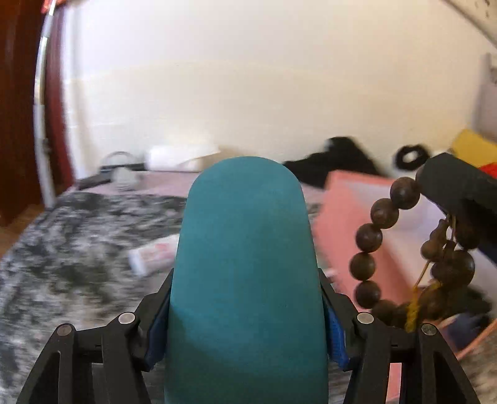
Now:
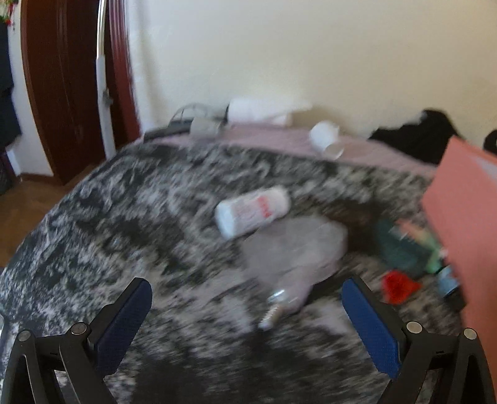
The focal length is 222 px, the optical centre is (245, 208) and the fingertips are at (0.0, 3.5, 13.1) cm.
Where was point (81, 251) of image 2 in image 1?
[34, 292]
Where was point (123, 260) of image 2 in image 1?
[68, 297]
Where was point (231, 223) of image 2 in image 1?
[141, 265]
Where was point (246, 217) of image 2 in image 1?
[151, 259]
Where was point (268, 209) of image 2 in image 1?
[167, 252]
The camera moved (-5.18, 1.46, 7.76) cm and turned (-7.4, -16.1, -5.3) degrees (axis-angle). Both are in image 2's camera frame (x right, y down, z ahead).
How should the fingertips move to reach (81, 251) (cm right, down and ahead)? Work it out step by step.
Match in image 1: (34, 292)
Lens distortion: too large to triangulate
Depth by eye ≈ 22.1 cm
Right of the camera ≈ -20.9 cm
Down from the camera ≈ 5.4 cm
From the fingertips = (right, down, depth) − fingertips = (-20.9, 5.4, 22.1) − (0.0, 3.5, 13.1) = (-20.9, 1.9, 9.0) cm
Is that point where the fingertips would close? no
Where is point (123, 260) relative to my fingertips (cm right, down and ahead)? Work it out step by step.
Match in image 1: (68, 297)
Lens distortion: too large to triangulate
Depth by eye ≈ 21.6 cm
Right of the camera ≈ -13.6 cm
Down from the camera ≈ 5.7 cm
From the fingertips = (right, down, depth) − fingertips = (-13.6, 5.7, 21.6) − (0.0, 3.5, 13.1) = (-13.6, 2.2, 8.5) cm
Is that point where the fingertips would close? no
